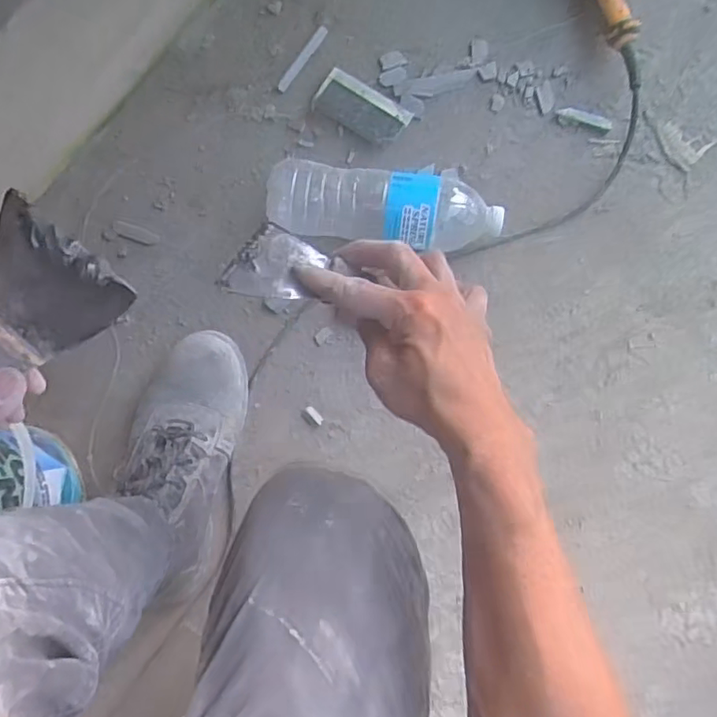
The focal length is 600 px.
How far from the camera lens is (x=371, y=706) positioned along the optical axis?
368 mm

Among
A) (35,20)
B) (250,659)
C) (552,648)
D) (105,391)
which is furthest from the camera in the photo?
(105,391)

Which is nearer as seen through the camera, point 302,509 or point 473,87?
point 302,509

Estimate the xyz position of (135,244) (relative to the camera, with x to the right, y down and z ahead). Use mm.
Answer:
(-263, -135, 709)

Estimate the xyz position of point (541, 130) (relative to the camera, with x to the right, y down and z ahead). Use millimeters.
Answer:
(214, -266, 698)

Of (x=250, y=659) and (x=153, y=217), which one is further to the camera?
(x=153, y=217)

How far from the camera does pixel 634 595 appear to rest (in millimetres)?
638

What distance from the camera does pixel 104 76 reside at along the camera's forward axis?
663 millimetres

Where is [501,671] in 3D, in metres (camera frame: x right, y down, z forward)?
(0.078, 0.171, 0.326)

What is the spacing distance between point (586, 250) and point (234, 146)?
0.431 m

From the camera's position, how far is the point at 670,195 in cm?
68.5

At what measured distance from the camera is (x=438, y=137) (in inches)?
27.69

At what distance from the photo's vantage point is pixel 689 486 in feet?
2.132

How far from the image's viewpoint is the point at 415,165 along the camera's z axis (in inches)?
27.51

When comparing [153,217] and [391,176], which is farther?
[153,217]

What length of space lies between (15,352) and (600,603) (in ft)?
1.998

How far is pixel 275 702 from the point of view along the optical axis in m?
0.363

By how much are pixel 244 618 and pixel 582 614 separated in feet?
0.682

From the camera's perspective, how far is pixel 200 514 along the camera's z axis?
0.603 metres

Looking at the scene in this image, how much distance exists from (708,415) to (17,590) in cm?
66.1

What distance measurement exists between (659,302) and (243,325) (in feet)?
1.544

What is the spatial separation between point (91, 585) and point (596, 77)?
73.5cm

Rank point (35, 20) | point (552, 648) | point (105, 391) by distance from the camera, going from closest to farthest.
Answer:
point (552, 648) < point (35, 20) < point (105, 391)
